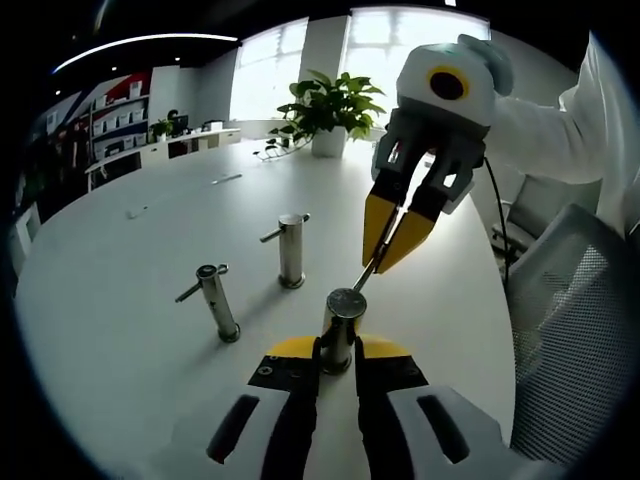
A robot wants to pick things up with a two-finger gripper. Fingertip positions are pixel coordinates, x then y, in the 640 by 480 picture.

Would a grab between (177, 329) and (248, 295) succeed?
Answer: Yes

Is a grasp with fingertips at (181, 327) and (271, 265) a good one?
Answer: No

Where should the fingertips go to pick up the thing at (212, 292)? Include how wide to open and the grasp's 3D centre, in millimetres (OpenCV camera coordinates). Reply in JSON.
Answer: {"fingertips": [[194, 302], [237, 316]], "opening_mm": 35, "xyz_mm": [-76, 42, 117]}

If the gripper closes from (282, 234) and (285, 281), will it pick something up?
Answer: Yes

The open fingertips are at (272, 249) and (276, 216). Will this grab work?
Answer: No

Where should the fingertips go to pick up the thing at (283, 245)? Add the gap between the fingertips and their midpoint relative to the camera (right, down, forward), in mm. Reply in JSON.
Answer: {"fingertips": [[243, 269], [322, 240]], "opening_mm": 79, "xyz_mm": [-39, 7, 175]}

